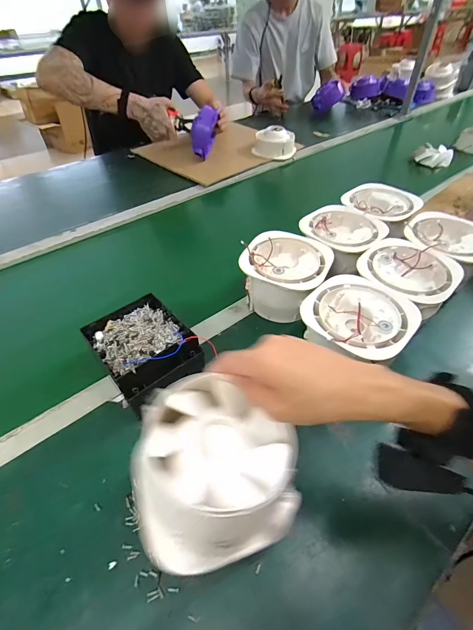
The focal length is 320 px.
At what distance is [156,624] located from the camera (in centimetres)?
30.0

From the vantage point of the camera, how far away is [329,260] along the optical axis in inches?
20.59

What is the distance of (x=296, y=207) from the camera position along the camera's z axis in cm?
184.5

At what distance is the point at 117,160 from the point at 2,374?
30.00 inches

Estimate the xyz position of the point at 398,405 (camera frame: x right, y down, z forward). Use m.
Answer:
(0.120, 0.067, 0.239)

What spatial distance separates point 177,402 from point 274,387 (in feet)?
0.285

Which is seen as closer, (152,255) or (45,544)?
(45,544)

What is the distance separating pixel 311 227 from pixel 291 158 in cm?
59.4

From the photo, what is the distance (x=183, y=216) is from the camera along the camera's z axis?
3.763 feet

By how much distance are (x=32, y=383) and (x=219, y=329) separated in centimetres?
69.2

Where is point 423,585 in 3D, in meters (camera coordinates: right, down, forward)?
(0.183, 0.265, 0.316)

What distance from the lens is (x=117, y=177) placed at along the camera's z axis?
1.073m

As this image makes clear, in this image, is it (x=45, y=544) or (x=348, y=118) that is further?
(x=348, y=118)

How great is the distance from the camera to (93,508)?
1.178 ft

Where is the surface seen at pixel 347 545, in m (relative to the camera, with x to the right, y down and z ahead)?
(0.117, 0.243, 0.341)

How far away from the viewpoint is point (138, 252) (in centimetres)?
114.1

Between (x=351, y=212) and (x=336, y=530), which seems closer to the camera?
(x=336, y=530)

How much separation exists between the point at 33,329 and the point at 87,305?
0.182m

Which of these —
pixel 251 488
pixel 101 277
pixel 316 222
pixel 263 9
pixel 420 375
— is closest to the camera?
pixel 251 488

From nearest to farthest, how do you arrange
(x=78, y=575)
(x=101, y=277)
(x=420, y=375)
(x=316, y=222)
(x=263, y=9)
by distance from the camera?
(x=78, y=575)
(x=420, y=375)
(x=316, y=222)
(x=101, y=277)
(x=263, y=9)

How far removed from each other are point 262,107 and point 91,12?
742 mm

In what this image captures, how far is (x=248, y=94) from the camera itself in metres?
1.561

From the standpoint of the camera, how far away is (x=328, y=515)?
36.0 cm
